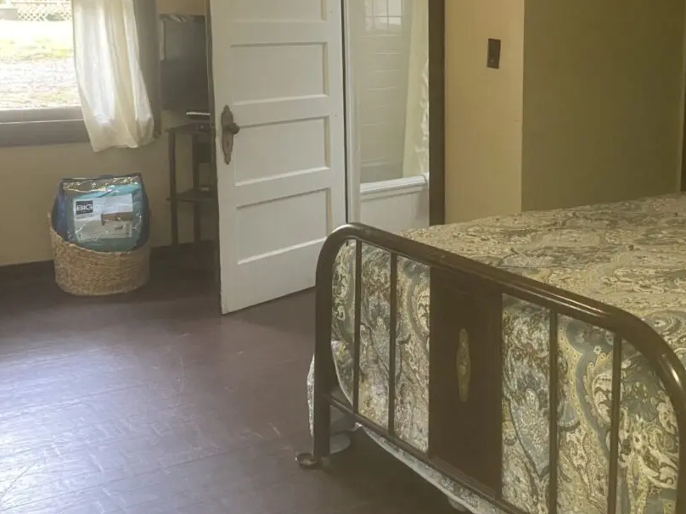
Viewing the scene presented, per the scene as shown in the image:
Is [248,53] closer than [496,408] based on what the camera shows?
No

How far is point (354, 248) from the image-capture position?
2568 millimetres

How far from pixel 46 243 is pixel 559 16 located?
9.27 ft

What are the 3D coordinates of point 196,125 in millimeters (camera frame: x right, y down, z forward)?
(-723, -659, 4653)

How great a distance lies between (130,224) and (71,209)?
273 mm

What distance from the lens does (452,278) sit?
7.01 feet

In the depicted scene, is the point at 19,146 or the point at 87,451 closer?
the point at 87,451

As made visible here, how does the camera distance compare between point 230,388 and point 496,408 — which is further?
point 230,388

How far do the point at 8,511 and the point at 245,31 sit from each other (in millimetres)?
2153

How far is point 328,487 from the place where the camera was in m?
2.63

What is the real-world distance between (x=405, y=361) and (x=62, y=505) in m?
0.99

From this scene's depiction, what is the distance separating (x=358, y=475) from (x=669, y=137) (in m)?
2.09

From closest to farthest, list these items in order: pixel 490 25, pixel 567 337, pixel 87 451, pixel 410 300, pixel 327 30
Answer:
pixel 567 337, pixel 410 300, pixel 87 451, pixel 490 25, pixel 327 30

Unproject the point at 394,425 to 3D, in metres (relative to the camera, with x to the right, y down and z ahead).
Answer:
(0.14, 0.44, 2.46)

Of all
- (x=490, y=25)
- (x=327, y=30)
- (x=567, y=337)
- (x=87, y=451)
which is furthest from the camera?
(x=327, y=30)

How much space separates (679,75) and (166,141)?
2661mm

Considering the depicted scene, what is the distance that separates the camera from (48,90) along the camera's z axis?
4.71 m

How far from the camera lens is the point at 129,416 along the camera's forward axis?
123 inches

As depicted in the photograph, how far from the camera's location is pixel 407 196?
4.96 m

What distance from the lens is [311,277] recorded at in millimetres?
4472

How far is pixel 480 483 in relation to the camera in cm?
215

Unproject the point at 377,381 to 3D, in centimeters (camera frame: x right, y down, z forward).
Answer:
(10, 33, 253)

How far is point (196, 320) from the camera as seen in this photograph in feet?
13.5
